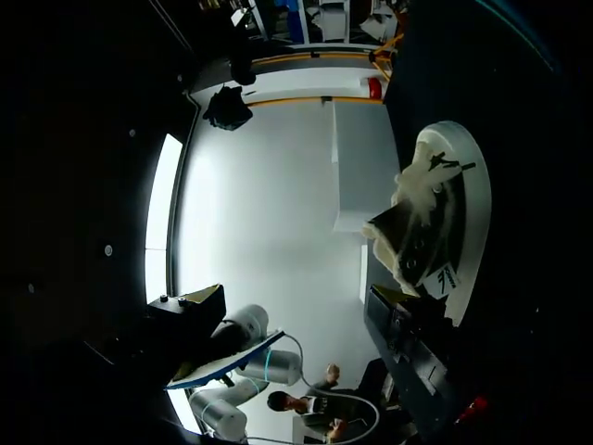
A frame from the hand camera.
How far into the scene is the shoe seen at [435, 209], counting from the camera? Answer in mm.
144 mm
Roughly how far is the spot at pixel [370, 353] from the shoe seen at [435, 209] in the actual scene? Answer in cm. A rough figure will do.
191 cm
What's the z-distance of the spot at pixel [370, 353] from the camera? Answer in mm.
1445 mm
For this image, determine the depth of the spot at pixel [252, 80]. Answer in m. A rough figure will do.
1.58 m
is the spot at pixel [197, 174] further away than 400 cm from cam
no
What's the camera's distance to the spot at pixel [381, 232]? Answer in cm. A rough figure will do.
16 cm
